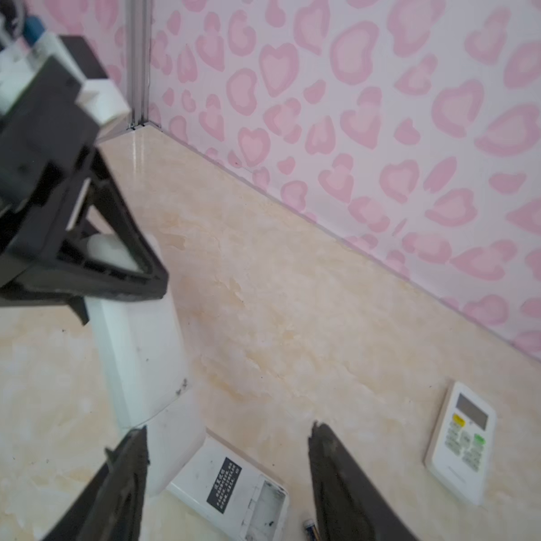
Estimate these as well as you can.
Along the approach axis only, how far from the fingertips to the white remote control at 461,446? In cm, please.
15.8cm
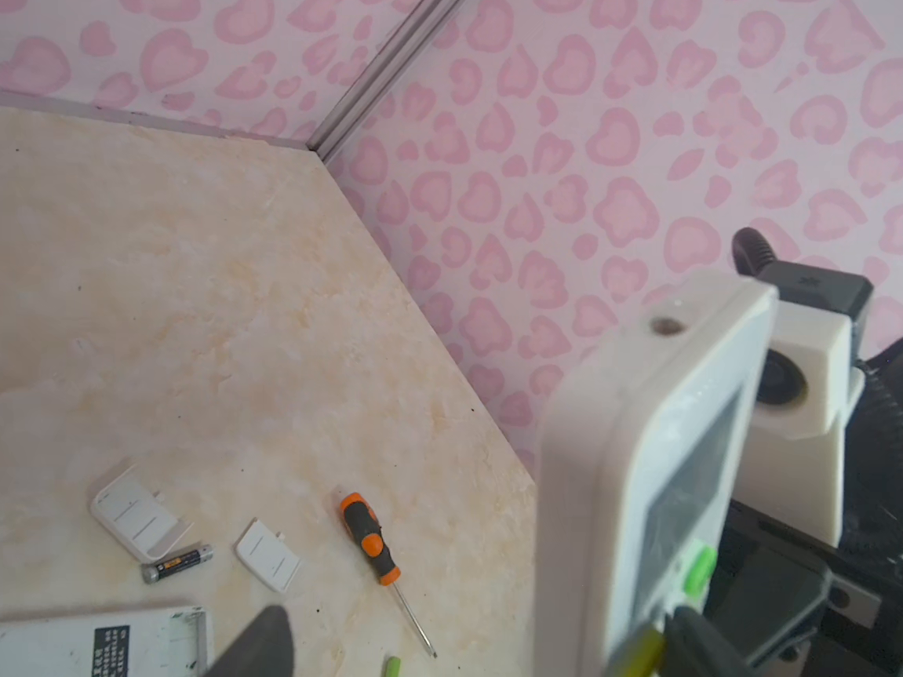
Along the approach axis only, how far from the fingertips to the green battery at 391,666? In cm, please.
20.7cm
